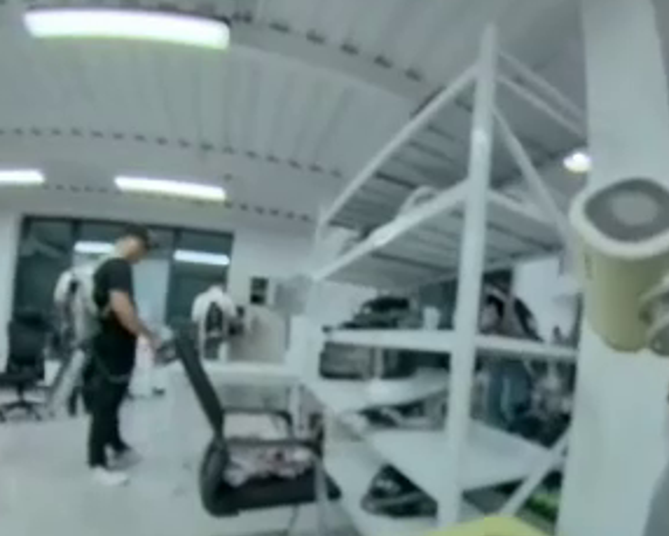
measured distance pixel (293, 62) to pixel (377, 134) (meters):
1.3
pixel (370, 200) depth estimate (meters):
2.2
depth to pixel (293, 62) (meters):
2.3
